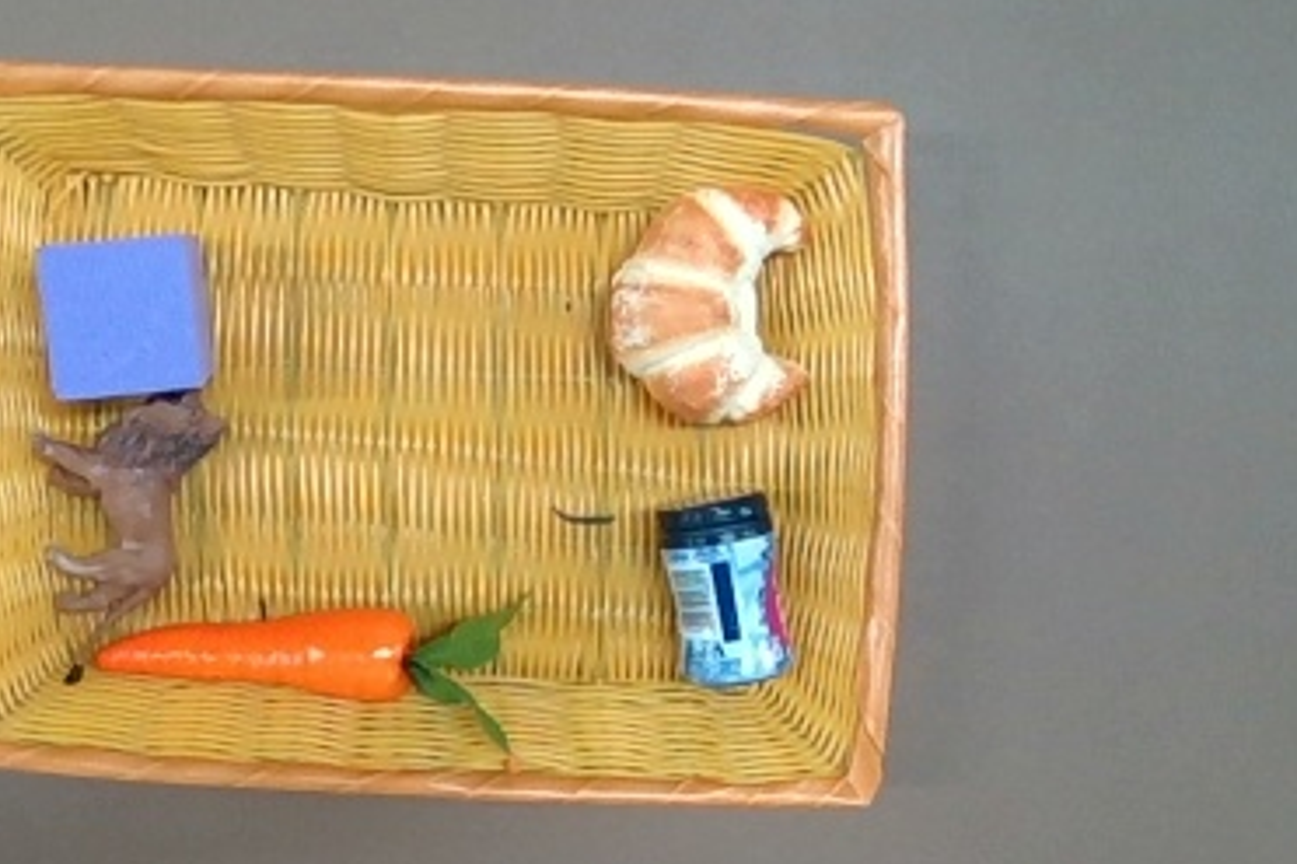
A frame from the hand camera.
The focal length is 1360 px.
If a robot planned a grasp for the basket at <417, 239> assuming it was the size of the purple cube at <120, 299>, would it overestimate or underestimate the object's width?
underestimate
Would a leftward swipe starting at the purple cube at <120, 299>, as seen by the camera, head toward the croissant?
no
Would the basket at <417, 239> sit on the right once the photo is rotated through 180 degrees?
yes
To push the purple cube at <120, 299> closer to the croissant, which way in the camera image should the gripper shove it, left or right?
right
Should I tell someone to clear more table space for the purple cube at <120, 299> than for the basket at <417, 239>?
no
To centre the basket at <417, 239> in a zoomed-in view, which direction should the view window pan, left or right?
left
